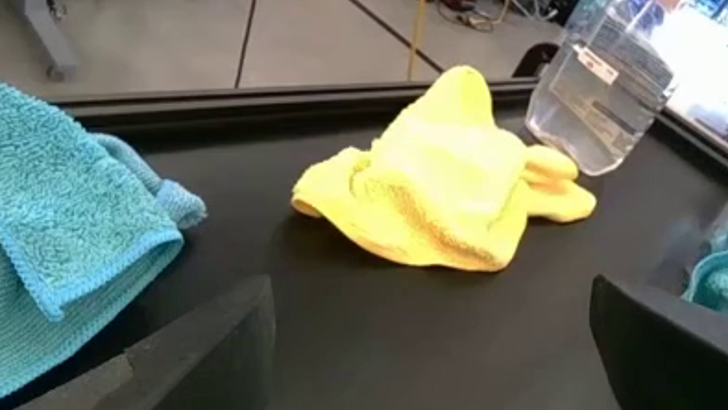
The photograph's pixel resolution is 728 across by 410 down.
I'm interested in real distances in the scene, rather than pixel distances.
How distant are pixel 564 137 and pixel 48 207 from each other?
0.438 meters

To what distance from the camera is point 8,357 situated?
0.199 metres

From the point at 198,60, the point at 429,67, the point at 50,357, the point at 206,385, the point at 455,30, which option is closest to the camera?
the point at 206,385

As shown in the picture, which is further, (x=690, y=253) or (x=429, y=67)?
(x=429, y=67)

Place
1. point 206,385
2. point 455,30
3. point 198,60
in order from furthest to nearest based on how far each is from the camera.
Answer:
point 455,30
point 198,60
point 206,385

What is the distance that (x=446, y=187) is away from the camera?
1.139ft

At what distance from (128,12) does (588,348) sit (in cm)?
230.1

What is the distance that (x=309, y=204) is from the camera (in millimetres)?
327

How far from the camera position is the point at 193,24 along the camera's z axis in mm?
2372

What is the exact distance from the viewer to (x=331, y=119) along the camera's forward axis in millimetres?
444

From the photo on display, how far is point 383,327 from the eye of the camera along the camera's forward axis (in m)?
0.296

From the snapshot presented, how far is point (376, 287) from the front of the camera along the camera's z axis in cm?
31.8

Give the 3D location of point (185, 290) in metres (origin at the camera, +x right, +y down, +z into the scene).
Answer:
(-0.079, 0.038, 0.269)

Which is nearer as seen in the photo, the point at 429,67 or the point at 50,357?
the point at 50,357

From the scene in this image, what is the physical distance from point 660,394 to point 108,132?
12.34 inches

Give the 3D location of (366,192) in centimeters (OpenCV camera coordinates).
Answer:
(0.2, -0.7, 32.7)

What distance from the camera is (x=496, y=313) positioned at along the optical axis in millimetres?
338

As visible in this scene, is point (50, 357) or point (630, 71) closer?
point (50, 357)

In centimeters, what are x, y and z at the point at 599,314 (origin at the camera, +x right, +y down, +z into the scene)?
(4.1, 1.9, 10.2)

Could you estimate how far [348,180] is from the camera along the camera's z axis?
0.327 m

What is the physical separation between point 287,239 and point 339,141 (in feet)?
0.394

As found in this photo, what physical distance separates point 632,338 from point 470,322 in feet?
0.778

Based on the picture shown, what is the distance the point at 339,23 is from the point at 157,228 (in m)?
2.926
